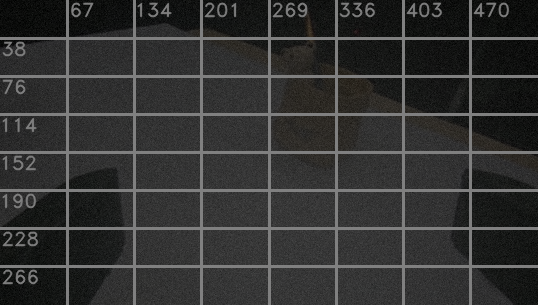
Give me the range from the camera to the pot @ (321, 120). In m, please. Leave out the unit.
0.303
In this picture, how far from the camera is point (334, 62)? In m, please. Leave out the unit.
2.024
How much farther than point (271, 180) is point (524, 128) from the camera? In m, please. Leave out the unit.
0.655
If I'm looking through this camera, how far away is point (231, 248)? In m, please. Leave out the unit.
0.240
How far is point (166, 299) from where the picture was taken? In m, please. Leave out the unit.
0.204
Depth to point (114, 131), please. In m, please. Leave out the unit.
0.345
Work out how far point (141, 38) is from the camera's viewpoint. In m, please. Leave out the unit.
0.583
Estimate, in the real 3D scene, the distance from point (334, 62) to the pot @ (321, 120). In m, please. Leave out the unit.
1.823
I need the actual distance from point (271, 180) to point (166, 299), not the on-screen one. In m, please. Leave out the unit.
0.139
